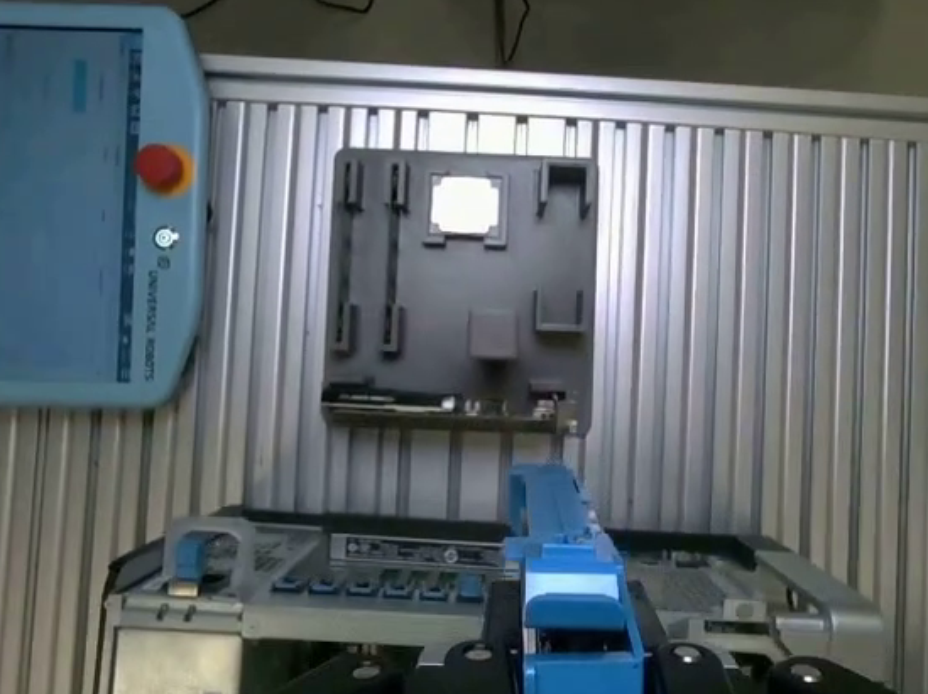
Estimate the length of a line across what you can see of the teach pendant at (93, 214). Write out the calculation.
Physical span ≈ 29.4 cm
Edge pixels: (93, 5), (93, 407)
Span in pixels = 407 − 5 = 402 px
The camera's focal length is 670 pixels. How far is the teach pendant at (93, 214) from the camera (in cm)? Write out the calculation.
Depth = focal length × physical span / span in pixels = 670 × 29.4 / 402 = 49.0 cm
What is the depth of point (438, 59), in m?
1.360
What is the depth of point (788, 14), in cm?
138.5
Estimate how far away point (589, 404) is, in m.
0.519
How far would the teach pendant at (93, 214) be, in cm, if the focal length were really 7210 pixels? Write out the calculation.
Depth = focal length × physical span / span in pixels = 7210 × 29.4 / 402 = 527.3 cm
